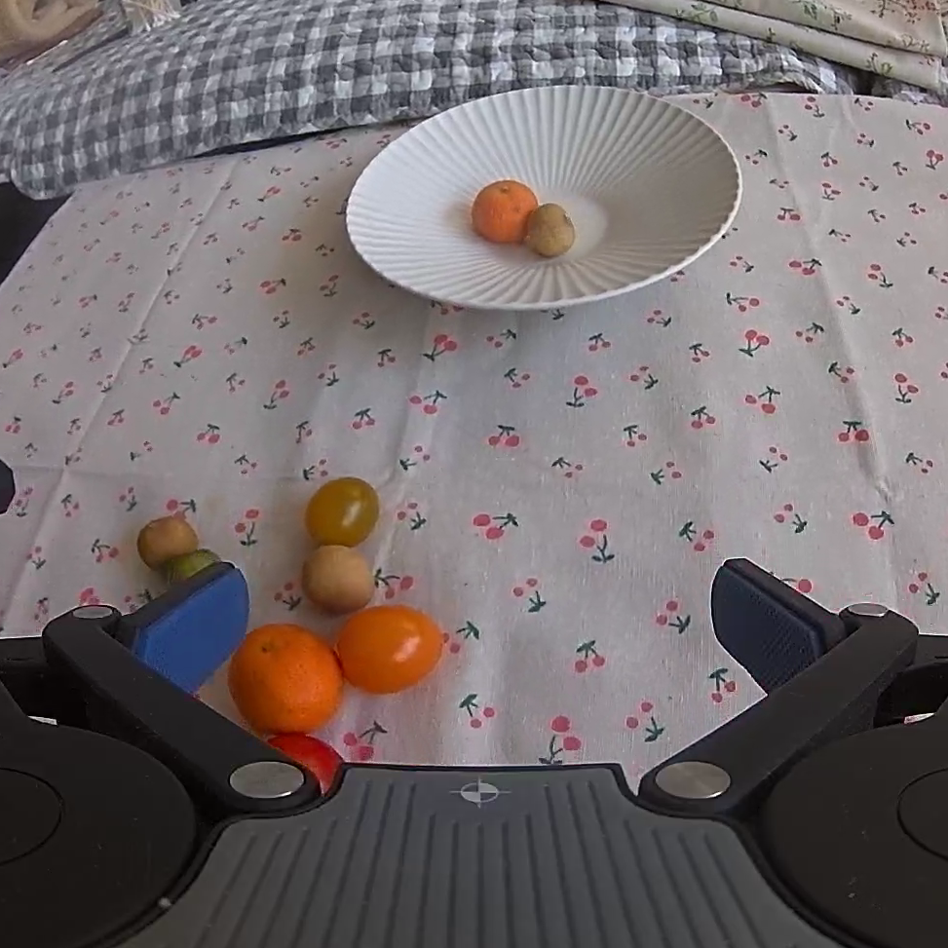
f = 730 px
In OpenGL-style texture coordinates with v = 0 at the bottom of the image, which has the greater v, the yellow tomato at (340, 510) or the tangerine at (504, 208)?
(a) the yellow tomato
(b) the tangerine
b
If the wrist camera were aimed at the tangerine at (504, 208), which way should it pan to aim at the yellow tomato at (340, 510), right or left?
(a) right
(b) left
b
In the camera's view, which way would the yellow tomato at (340, 510) need to slide to line up with the tangerine at (504, 208): left or right?
(a) right
(b) left
a
If you ran np.flipud on the photo, which side would the white ribbed bowl at (635, 148) appear on, right or left?
(a) right
(b) left
a
